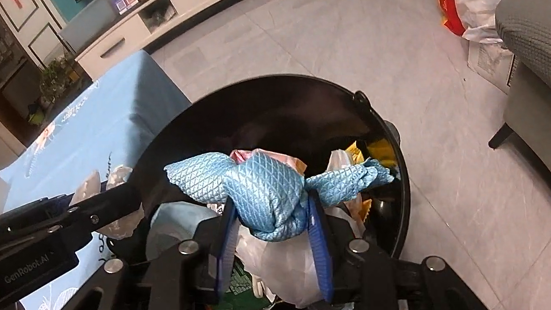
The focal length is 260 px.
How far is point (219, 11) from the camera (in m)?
1.700
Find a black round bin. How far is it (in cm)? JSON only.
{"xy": [301, 116], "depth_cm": 23.9}
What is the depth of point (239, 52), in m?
1.189
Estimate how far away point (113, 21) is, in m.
1.432
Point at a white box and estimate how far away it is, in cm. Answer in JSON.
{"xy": [492, 61], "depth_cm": 52.8}
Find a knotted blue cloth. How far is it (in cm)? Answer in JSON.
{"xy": [269, 194], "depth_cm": 10.0}
